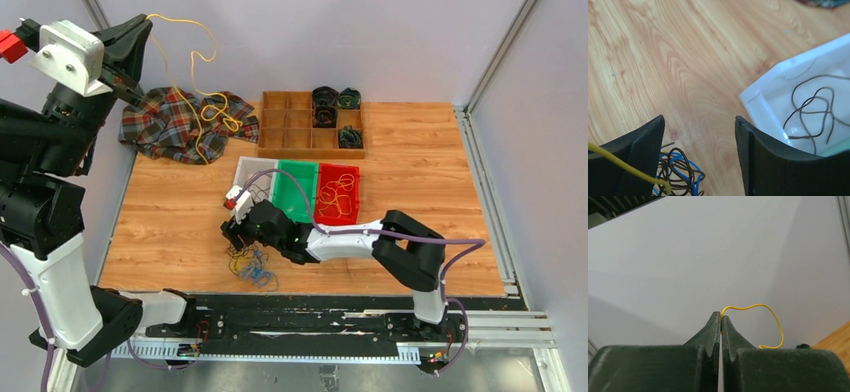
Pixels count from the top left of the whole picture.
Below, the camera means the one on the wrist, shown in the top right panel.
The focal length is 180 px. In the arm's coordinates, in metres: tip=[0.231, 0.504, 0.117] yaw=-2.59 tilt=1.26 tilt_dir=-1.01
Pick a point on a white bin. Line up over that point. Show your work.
White bin: at (764, 104)
Going straight down, the gripper lands at: (704, 139)
Gap right in the image ≈ 0.072 m
Gap up in the image ≈ 0.033 m
Image right, in the arm's axes = (cos(yaw), sin(yaw)) = (cos(-2.59), sin(-2.59)) = (-0.852, -0.524)
Image up, in the arm's axes = (-sin(yaw), cos(yaw)) = (0.524, -0.852)
Move = gap right × image right + gap up × image up = 0.072 × (-0.852, -0.524) + 0.033 × (0.524, -0.852) = (-0.044, -0.066) m
New position = tip + move = (0.231, 0.504) + (-0.044, -0.066) = (0.187, 0.438) m
Distance to move = √((-0.044)² + (-0.066)²) = 0.079 m
Already lined up (within 0.02 m)? 0.079 ≥ 0.02, so no
